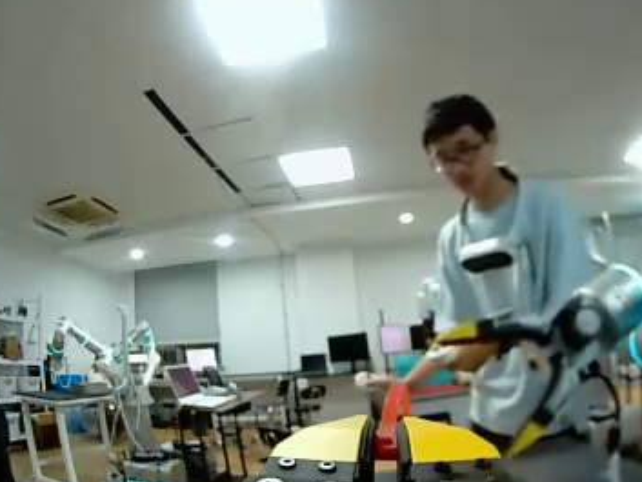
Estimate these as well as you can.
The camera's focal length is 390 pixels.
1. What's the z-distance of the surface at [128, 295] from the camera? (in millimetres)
roughly 5923mm
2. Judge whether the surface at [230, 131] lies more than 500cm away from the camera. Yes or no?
no
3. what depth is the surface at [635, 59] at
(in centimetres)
roughly 178cm
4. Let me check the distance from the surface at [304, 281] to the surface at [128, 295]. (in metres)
roughly 3.18m
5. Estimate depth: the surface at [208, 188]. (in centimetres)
roughly 361cm
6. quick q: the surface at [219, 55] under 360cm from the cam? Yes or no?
yes
